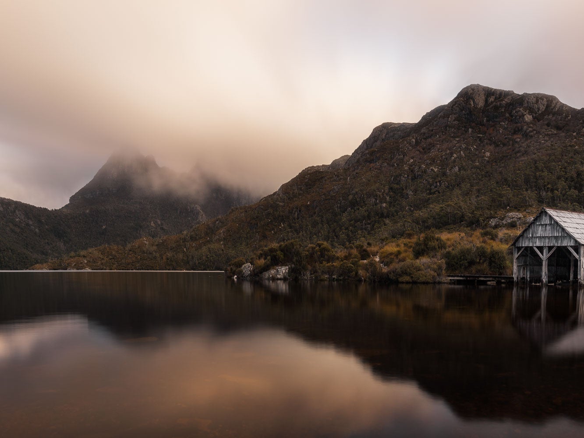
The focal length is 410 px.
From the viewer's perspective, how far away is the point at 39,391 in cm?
1306

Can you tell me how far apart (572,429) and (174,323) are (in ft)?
76.0

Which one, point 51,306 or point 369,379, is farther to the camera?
point 51,306

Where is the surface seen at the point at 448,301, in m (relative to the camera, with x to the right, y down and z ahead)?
(13.70, 7.27, 36.25)

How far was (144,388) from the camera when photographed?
13.3 metres

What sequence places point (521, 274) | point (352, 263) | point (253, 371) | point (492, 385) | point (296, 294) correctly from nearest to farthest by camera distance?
point (492, 385) < point (253, 371) < point (296, 294) < point (521, 274) < point (352, 263)

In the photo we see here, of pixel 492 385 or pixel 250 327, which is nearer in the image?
pixel 492 385

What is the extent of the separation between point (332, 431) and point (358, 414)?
146cm

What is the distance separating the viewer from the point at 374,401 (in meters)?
11.9

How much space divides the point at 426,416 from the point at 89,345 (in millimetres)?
16495

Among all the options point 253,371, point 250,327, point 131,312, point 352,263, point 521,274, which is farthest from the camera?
point 352,263

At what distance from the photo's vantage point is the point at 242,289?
58.5 metres

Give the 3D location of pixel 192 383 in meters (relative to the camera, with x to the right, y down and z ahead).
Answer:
(-3.36, 5.56, 13.90)

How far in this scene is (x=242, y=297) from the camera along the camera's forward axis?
151 feet

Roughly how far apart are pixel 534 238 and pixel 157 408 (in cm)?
5303

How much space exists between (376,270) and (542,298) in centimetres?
2911

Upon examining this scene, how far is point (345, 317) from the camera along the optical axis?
2872cm

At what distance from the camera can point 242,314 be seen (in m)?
31.7

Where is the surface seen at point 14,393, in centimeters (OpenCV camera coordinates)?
(-857, 543, 1276)

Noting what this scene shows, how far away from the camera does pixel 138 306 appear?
124 ft

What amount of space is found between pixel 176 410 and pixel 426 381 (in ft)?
26.1

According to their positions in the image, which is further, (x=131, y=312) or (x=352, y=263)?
(x=352, y=263)

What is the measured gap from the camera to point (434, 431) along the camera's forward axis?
31.8ft
